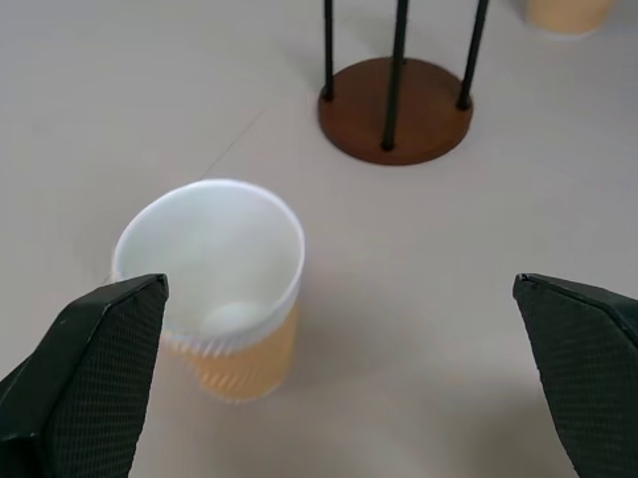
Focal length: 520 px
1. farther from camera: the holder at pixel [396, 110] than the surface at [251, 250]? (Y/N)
Y.
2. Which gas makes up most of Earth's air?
Nitrogen
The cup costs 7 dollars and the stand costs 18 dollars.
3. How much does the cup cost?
The cup costs 7 dollars.
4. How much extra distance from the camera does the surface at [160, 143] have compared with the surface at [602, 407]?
28.0 cm.
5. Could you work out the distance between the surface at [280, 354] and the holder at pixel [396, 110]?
17.3 cm.
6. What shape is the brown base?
Round, like a disc
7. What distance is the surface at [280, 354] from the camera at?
21.7 cm.
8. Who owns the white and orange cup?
I can't tell from the photo who owns it.
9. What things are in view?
Two cups, a stand with dark rods, gripper fingers
